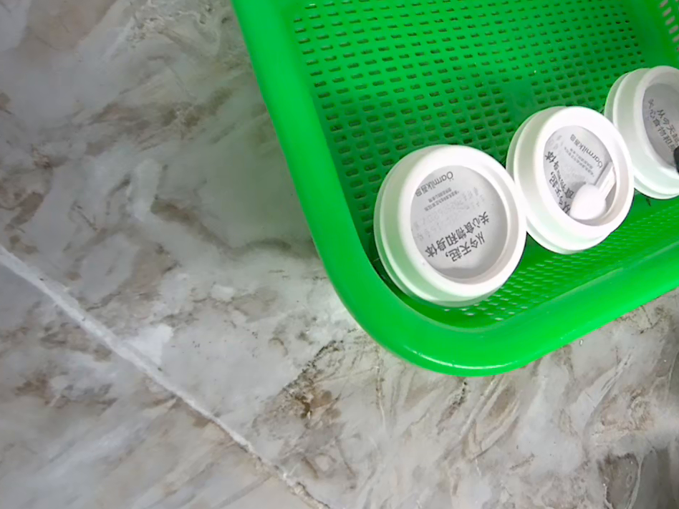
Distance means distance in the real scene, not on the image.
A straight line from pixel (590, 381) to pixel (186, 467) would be 9.6 inches long.
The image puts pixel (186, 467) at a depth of 9.6 inches.
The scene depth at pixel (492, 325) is 7.6 inches.
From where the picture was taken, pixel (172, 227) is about 10.4 inches away.
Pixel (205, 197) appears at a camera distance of 10.6 inches.
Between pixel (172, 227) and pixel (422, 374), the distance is 6.0 inches.
